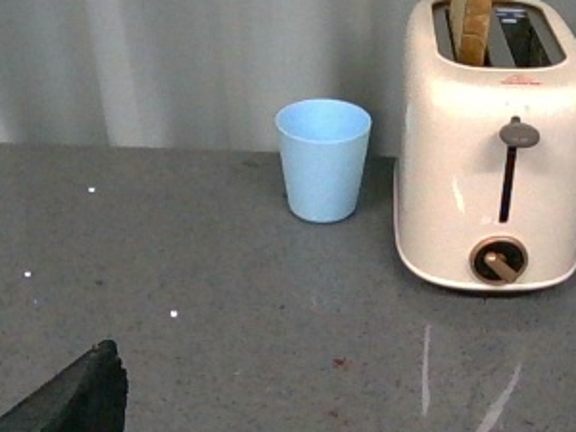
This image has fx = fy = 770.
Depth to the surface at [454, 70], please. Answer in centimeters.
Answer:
49.1
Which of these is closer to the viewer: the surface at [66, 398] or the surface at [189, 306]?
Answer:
surface at [66, 398]
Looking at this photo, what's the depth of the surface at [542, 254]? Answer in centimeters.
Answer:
52.0
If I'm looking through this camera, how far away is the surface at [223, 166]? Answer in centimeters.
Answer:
73.8
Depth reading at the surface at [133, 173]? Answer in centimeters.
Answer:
72.7
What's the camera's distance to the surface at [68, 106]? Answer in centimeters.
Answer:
79.1
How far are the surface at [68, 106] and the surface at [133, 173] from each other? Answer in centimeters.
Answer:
12.2
